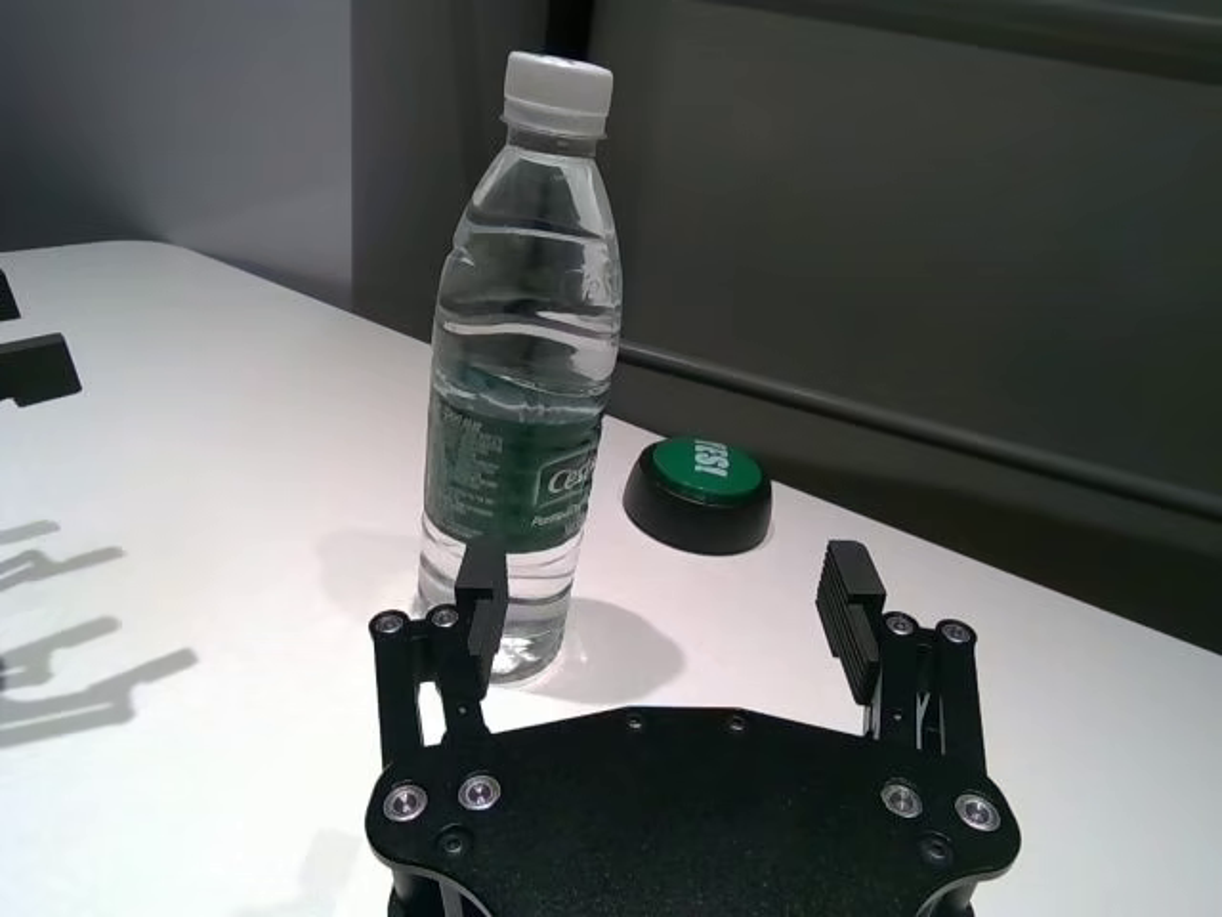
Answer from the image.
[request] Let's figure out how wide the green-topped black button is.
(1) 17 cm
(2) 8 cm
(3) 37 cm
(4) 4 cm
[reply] (2)
